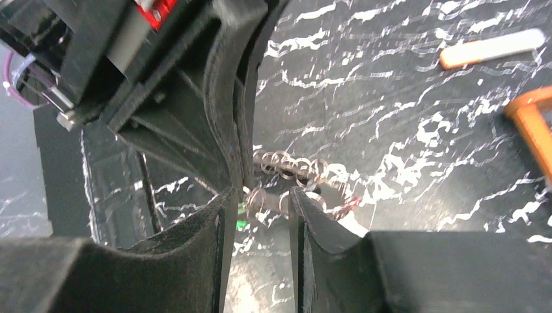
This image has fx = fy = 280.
In this picture, how far from the camera is point (462, 186)?
[A] 6 cm [B] 30 cm [C] 13 cm
=> [B] 30 cm
Is point (462, 103) at a shallower depth than point (213, 205)?
[A] No [B] Yes
=> [A] No
Point (319, 145) is further than point (103, 68) by how much?
[A] 11 cm [B] 44 cm [C] 22 cm [D] 5 cm
=> [C] 22 cm
How far from the camera would you say point (154, 223) is?
[A] 32 cm [B] 15 cm [C] 22 cm
=> [A] 32 cm
Distance from point (213, 205) to point (462, 103)?
[A] 265 cm [B] 133 cm [C] 67 cm [D] 34 cm
=> [D] 34 cm
Estimate how far from the lens point (525, 61) is.
[A] 141 cm [B] 17 cm [C] 69 cm [D] 34 cm
=> [D] 34 cm
